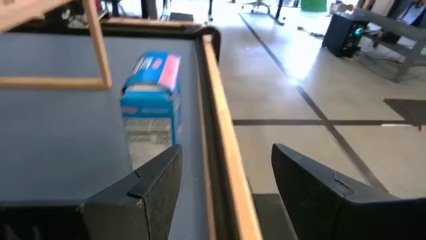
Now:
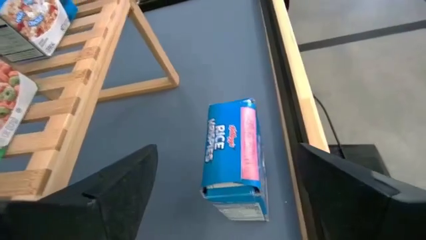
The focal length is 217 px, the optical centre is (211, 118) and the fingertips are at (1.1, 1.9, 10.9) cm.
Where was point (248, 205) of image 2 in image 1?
[160, 122]
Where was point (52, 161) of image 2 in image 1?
out of view
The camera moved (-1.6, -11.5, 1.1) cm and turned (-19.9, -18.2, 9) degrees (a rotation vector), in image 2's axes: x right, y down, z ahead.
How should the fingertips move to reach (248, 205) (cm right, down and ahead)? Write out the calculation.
Match in image 1: (160, 122)
Lens distortion: small
Corrected for the turn = (160, 122) rotated by (19.9, 18.2, -9) degrees = (225, 47)
Parallax in y = 47 - 205 = -158 px
Pixels from centre = 47 - 118 = -71 px
Depth = (focal length · move down - pixels from centre · move ahead) / parallax = (217 · (-11.5) - (-71) · 1.1) / (-158) = (-2495.5 - (-78.1)) / (-158) = -2417.4 / (-158) = 15.3 cm
Right of the camera = (x - centre x) · depth / focal length = (248 - 211) · 15.3 / 217 = 2.6 cm
Down from the camera = (y - centre y) · depth / focal length = (205 - 118) · 15.3 / 217 = 6.1 cm
From the fingertips = (right, down, depth) - fingertips = (2.6, 6.1, 15.3) - (1.1, 1.9, 10.9) = (1.5, 4.2, 4.4) cm
Would closing now pinch that exact spot? no
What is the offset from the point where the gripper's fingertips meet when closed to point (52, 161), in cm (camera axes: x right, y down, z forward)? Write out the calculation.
Match in image 1: out of view, so can't triangulate
Estimated depth ≈ 13.4 cm
Right of the camera = (x - centre x) · depth / focal length = (52 - 211) · 13.4 / 217 = -9.8 cm
Down from the camera = (y - centre y) · depth / focal length = (161 - 118) · 13.4 / 217 = 2.7 cm
From the fingertips = (right, down, depth) - fingertips = (-9.8, 2.7, 13.4) - (1.1, 1.9, 10.9) = (-10.9, 0.8, 2.5) cm
Would closing now pinch that exact spot? no
